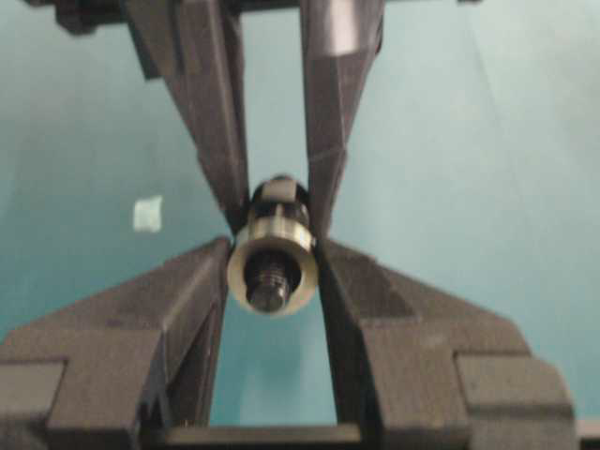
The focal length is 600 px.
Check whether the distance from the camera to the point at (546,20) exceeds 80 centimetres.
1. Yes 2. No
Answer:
2. No
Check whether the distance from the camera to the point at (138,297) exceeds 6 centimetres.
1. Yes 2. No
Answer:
1. Yes
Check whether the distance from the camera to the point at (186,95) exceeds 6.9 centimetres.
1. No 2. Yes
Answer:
2. Yes
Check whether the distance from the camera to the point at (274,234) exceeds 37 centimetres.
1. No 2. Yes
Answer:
1. No
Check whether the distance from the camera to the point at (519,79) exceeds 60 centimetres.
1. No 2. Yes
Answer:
1. No
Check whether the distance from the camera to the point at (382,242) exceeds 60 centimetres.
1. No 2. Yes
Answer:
1. No
